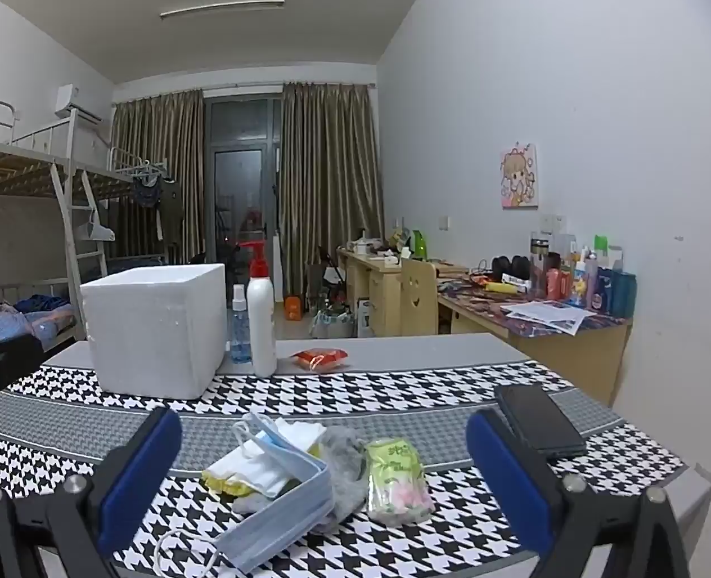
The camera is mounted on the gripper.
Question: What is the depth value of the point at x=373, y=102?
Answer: The depth is 3.77 meters.

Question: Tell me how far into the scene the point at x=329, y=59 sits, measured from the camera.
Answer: Depth: 3.51 meters.

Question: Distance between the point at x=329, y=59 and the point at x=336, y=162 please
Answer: It's about 1.37 meters.

